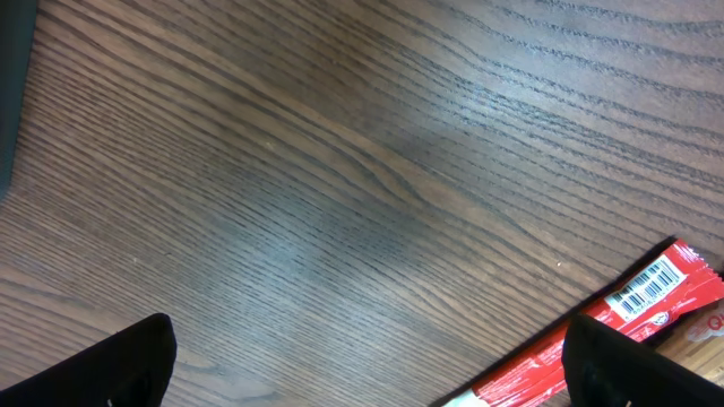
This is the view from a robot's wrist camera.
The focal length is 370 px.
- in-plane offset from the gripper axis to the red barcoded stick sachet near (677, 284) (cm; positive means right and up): (15, -4)
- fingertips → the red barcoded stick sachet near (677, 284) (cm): 17
